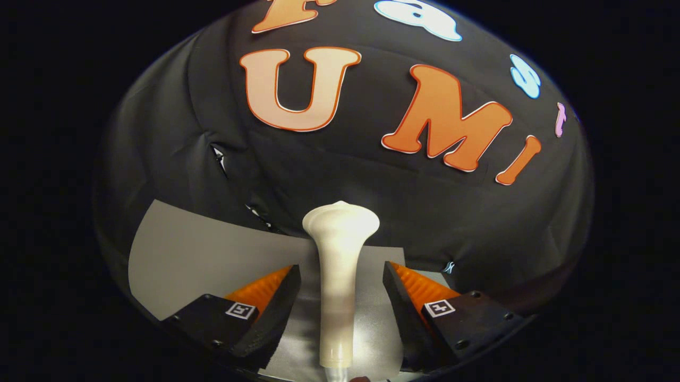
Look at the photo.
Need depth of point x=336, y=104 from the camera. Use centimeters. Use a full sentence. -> From the viewpoint of this photo, point x=336, y=104 is 40.7 cm away.
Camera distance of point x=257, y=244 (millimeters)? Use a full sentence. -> The estimated depth of point x=257, y=244 from the camera is 225 mm.
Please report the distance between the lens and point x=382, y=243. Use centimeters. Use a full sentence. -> Looking through the camera, point x=382, y=243 is about 98.5 cm away.
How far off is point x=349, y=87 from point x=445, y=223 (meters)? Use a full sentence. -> The real-world distance between point x=445, y=223 and point x=349, y=87 is approximately 0.778 m.
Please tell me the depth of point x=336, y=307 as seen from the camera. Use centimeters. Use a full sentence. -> The distance from the camera to point x=336, y=307 is 15.1 cm.
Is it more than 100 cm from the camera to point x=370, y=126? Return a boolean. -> False
